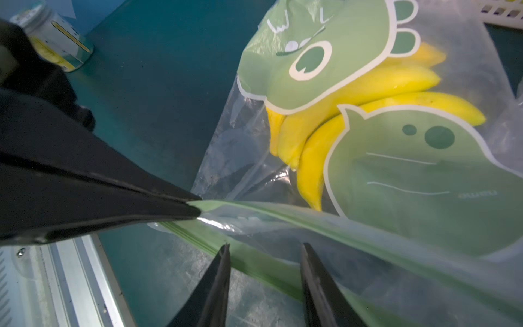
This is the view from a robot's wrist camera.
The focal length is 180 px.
alignment offset from the gripper's centerline to the banana at pixel (391, 79):
3.9 inches right and 2.9 inches up
end effector approach distance the banana at pixel (391, 79):
3.4 inches
